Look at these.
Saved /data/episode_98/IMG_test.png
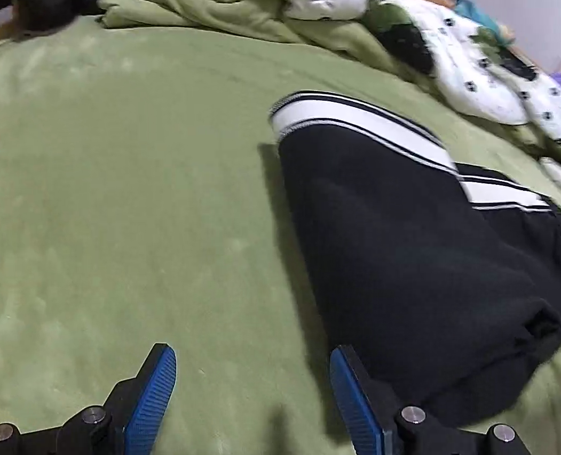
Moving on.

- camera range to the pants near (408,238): 20.7 centimetres
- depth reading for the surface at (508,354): 18.0 centimetres
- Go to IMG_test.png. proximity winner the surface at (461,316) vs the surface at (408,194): The surface at (461,316)
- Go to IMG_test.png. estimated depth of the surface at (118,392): 7.8 centimetres
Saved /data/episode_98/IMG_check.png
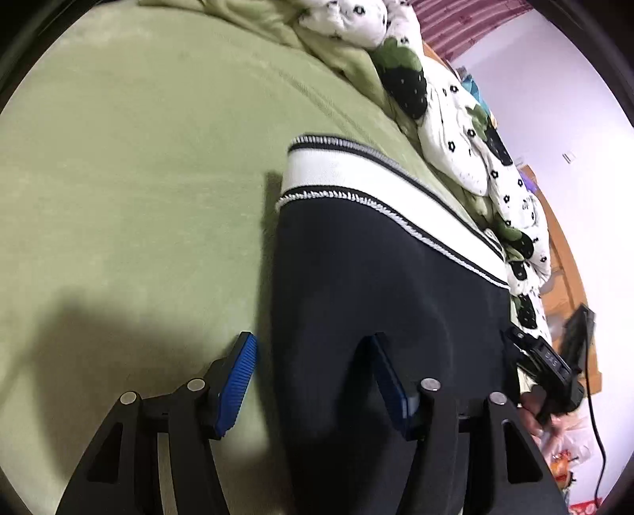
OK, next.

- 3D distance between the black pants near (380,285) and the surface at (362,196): 5.2 centimetres
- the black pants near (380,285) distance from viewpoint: 13.1 centimetres
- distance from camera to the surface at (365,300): 12.3 centimetres
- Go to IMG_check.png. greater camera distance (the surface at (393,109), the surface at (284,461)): The surface at (393,109)
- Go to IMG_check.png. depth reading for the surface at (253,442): 9.1 centimetres
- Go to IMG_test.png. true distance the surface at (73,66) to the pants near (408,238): 51.5 centimetres
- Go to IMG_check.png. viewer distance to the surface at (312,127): 22.4 centimetres
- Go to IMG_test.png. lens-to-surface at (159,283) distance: 19.2 centimetres
